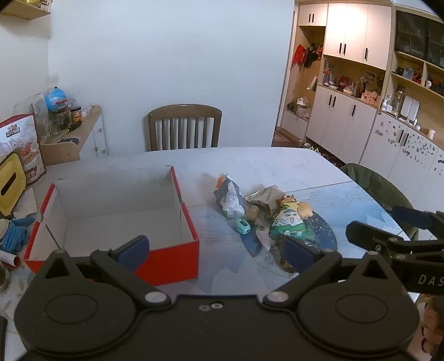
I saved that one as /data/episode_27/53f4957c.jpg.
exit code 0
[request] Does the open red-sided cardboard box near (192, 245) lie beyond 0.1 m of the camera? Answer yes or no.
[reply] yes
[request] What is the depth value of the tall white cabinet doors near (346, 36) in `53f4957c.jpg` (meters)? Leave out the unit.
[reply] 1.550
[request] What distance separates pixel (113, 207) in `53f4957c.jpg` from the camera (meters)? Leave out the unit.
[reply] 0.431
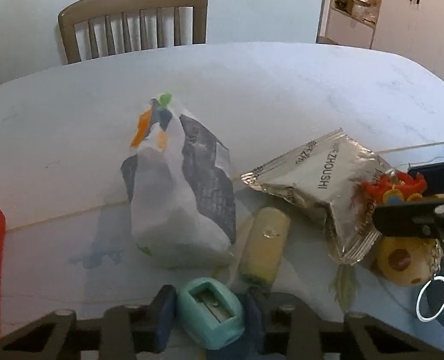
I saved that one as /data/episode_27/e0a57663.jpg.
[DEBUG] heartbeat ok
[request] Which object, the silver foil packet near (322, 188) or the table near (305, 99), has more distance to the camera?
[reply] table
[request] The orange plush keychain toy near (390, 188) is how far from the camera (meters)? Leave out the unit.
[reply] 0.168
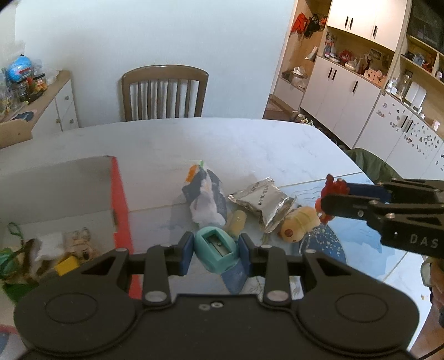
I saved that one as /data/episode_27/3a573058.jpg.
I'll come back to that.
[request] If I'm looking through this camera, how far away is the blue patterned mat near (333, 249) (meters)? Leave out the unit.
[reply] 0.326
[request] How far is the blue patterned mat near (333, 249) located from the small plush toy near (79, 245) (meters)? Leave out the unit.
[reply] 0.403
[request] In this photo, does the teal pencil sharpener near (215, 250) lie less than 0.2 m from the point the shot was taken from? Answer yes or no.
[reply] yes
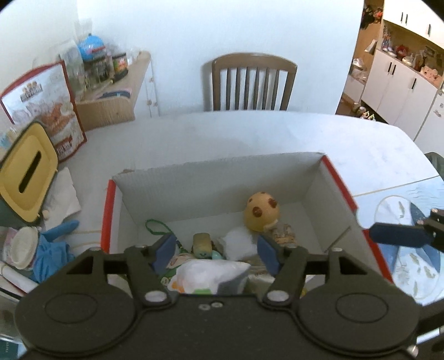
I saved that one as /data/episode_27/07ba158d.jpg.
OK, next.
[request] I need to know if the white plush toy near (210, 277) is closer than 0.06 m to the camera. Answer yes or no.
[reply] no
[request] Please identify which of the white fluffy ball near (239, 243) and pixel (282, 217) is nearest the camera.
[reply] white fluffy ball near (239, 243)
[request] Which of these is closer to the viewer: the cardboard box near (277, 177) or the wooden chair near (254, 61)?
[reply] cardboard box
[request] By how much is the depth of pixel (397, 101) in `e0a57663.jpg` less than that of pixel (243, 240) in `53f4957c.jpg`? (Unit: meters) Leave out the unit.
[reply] 0.069
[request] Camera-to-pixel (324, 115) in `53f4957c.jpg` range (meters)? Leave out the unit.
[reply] 2.323
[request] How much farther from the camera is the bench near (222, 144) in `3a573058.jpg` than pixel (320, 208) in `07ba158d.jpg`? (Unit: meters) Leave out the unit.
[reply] 0.211
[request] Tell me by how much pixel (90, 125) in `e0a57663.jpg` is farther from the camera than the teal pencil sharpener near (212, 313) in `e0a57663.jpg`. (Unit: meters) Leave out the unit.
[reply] 0.159
